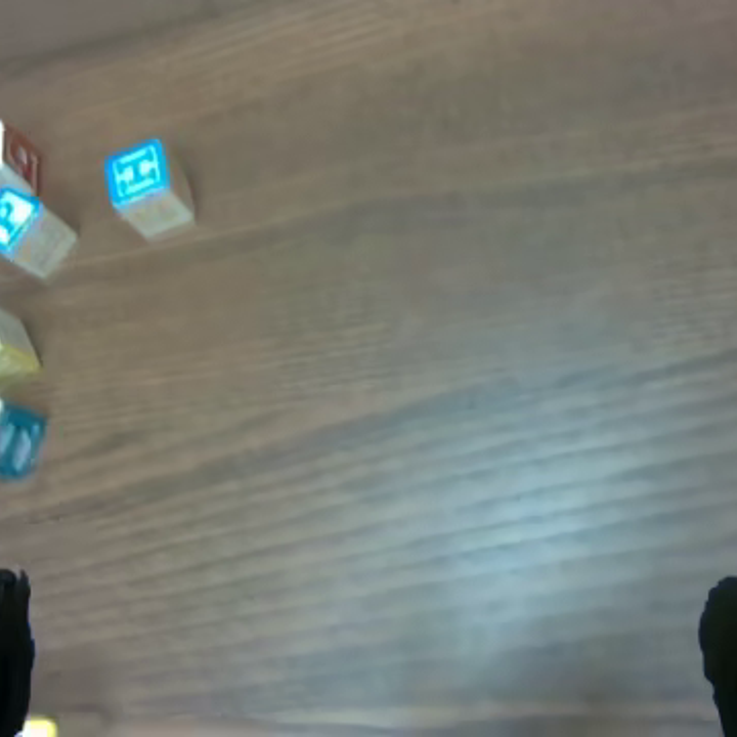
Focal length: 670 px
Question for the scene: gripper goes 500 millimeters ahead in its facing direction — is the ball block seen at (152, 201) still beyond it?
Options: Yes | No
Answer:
No
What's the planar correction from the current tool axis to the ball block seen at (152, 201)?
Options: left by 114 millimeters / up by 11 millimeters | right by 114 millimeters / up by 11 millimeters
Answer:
left by 114 millimeters / up by 11 millimeters
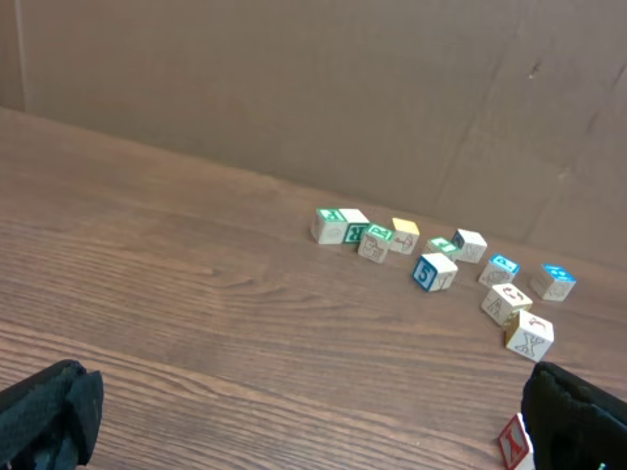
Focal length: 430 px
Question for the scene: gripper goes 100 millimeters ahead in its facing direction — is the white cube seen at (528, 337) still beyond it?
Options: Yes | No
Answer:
Yes
